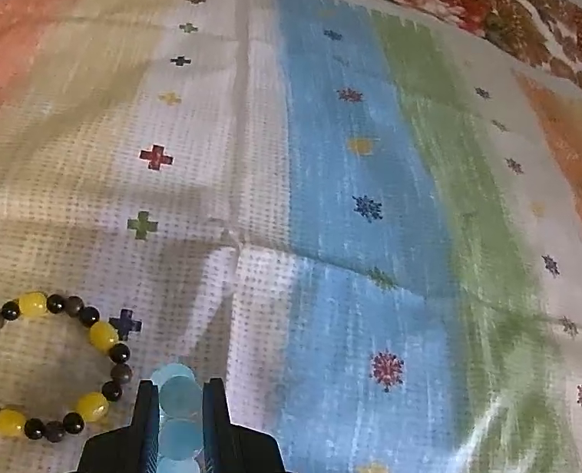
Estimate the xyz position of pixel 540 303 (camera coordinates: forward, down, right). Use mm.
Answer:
(329, 45, 197)

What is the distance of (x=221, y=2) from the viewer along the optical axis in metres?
0.434

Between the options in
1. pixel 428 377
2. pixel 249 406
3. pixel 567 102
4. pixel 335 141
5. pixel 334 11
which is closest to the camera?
pixel 249 406

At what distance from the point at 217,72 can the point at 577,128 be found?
50.7 cm

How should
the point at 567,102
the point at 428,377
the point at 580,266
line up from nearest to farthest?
the point at 428,377, the point at 580,266, the point at 567,102

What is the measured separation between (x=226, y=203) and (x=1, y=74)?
0.203 m

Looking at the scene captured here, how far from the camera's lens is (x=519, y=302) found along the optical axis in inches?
12.59

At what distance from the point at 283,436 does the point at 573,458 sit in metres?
0.218

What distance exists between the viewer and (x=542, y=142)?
494 millimetres

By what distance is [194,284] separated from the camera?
0.776 feet

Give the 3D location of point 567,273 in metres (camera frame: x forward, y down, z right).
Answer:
(0.367, 0.025, 0.249)

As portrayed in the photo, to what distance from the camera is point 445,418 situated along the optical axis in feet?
0.800

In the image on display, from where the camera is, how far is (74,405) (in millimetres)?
186

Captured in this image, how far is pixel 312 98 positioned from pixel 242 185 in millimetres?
124

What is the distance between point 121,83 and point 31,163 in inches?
3.94

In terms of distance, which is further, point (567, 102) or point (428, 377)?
point (567, 102)

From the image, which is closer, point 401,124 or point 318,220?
point 318,220

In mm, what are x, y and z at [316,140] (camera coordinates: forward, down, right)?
(340, -69, 20)

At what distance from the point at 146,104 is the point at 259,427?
0.730 feet

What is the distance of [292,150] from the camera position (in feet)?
1.063

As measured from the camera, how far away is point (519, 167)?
43.6 cm

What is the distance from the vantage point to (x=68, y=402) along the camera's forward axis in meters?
0.186

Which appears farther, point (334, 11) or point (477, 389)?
point (334, 11)
